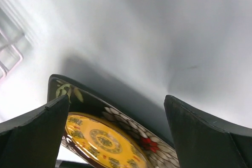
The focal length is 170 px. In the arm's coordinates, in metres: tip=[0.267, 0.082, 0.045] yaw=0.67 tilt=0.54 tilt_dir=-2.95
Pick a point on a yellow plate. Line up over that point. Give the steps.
Yellow plate: pixel (103, 139)
Where the gripper would land: (128, 78)
Gap right in the image ≈ -0.033 m
Gap up in the image ≈ -0.117 m
Image right, in the arm's axes = (cos(yaw), sin(yaw)) = (cos(0.67), sin(0.67)) = (0.784, 0.621)
Image up, in the arm's axes = (-sin(yaw), cos(yaw)) = (-0.621, 0.784)
Move = gap right × image right + gap up × image up = -0.033 × (0.784, 0.621) + (-0.117) × (-0.621, 0.784) = (0.047, -0.112) m
New position = tip + move = (0.267, 0.082) + (0.047, -0.112) = (0.314, -0.030) m
Distance to move = √(0.047² + (-0.112)²) = 0.121 m
Lined up already (within 0.02 m)? 0.121 ≥ 0.02, so no
